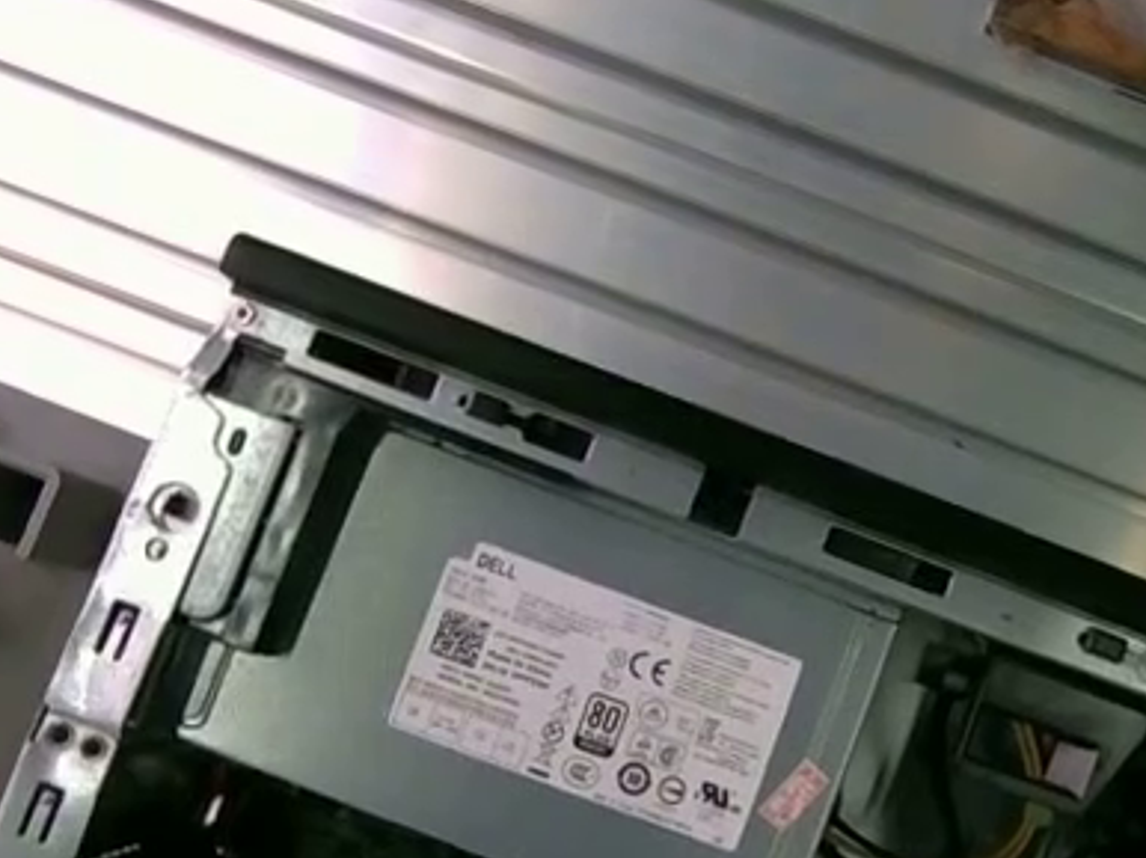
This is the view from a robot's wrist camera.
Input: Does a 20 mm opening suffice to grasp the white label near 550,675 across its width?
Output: No.
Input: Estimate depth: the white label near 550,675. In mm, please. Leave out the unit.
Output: 247
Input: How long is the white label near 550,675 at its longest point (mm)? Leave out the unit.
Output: 78
